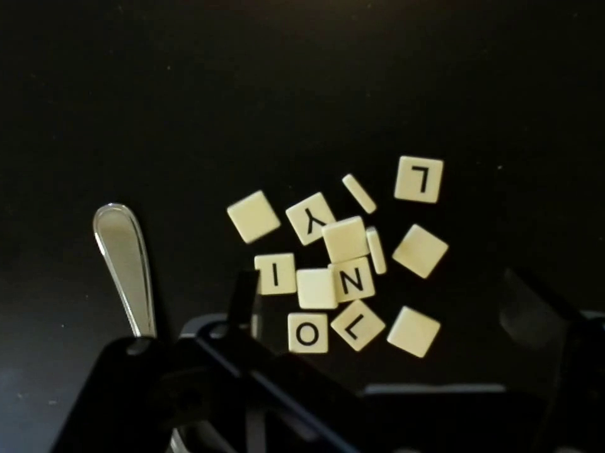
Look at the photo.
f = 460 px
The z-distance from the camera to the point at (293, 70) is 20.8 cm.
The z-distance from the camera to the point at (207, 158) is 21.7 cm.
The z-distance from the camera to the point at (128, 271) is 22.6 cm.
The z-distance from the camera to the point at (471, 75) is 20.1 cm.
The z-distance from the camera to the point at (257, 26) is 20.7 cm.
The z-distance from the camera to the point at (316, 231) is 21.3 cm.
